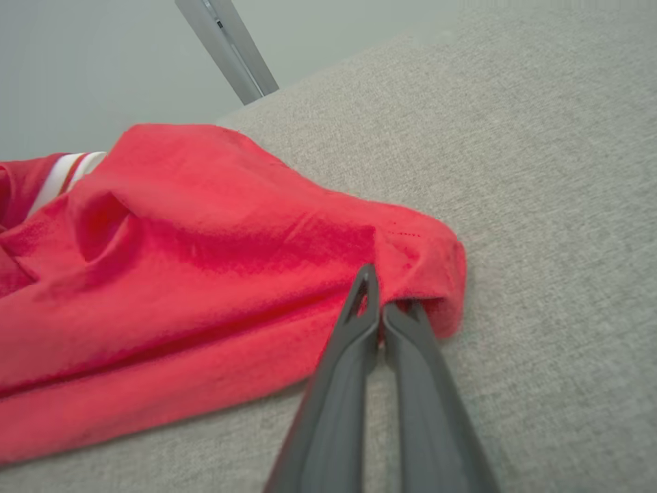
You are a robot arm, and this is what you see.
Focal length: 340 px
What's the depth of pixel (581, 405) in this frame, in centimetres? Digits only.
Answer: 8.3
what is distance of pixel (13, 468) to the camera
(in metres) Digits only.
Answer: 0.147
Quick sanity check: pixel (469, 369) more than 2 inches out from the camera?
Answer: yes
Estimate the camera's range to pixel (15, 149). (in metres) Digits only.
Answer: 0.583
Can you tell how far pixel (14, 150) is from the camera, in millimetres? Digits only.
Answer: 583
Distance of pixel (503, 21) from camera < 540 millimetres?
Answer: yes
